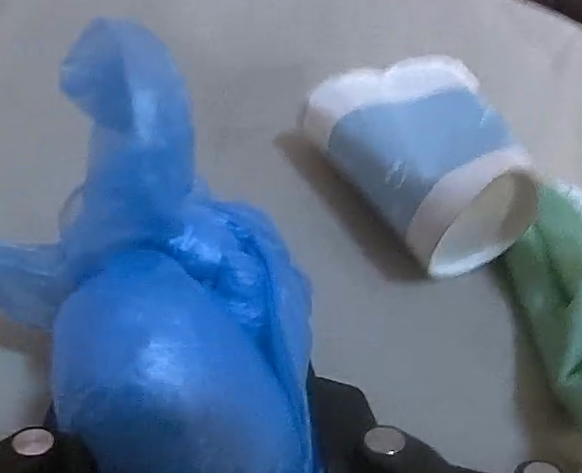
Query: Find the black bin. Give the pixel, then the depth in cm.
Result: black bin not visible
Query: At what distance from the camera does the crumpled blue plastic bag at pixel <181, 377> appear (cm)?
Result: ~6.7 cm
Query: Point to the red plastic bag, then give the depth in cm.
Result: no red plastic bag visible
